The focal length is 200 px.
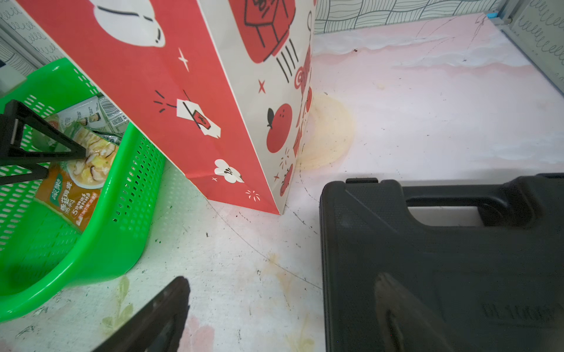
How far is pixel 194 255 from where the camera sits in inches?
9.26

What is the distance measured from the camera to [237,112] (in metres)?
0.12

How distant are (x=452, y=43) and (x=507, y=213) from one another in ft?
1.08

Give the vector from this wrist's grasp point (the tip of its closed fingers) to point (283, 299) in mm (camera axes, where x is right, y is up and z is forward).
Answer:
(3, -69, 104)

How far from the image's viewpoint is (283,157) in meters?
0.20

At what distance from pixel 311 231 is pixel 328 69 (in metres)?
0.29

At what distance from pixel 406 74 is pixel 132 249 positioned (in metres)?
0.46

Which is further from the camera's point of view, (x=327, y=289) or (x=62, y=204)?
(x=62, y=204)

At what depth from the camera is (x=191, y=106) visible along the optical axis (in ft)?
0.44

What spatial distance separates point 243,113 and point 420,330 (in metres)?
0.12

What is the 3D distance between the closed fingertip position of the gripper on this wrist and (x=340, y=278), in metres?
0.07

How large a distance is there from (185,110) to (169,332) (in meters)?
0.12

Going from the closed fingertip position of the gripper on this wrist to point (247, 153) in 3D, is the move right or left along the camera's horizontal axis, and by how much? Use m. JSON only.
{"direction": "left", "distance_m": 0.026}

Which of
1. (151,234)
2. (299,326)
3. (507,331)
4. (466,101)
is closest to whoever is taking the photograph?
(507,331)

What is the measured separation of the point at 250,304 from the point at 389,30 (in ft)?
1.69

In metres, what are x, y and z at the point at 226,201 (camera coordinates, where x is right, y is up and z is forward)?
(-0.069, -0.035, 0.258)

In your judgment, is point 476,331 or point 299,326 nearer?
point 476,331

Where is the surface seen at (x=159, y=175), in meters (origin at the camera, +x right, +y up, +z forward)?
(-0.167, -0.004, 0.273)

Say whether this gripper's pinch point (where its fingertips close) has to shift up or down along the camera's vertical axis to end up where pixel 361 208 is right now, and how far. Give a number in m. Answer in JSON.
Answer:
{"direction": "up", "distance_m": 0.022}

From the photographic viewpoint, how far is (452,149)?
0.825 ft

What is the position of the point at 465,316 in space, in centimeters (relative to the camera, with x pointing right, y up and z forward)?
(11.6, -8.4, 12.3)

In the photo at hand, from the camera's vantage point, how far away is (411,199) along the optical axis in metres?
0.19

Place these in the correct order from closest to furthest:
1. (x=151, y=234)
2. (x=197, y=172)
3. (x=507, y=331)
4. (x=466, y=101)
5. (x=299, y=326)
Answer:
(x=507, y=331) < (x=299, y=326) < (x=197, y=172) < (x=151, y=234) < (x=466, y=101)

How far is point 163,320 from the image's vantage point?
0.08m

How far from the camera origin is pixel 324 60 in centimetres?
39.0

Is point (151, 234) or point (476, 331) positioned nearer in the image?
point (476, 331)

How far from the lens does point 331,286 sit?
0.476ft
